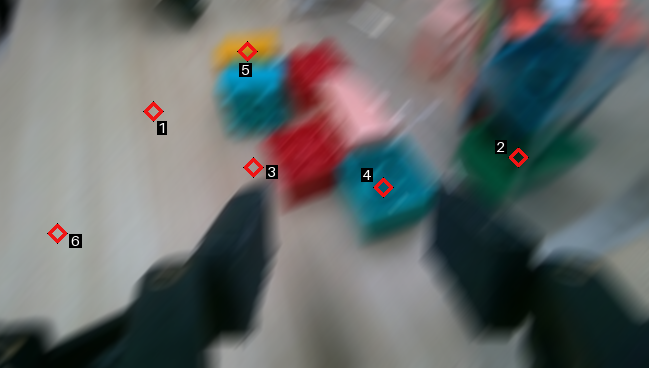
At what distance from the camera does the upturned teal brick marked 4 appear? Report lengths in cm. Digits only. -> 14.6
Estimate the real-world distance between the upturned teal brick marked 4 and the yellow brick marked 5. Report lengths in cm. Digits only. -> 10.5
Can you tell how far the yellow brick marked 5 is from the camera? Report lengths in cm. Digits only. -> 17.9
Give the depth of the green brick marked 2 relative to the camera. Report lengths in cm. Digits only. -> 14.2
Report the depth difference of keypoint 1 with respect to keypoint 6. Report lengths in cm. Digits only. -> 4.8
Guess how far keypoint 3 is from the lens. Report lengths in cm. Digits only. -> 17.2
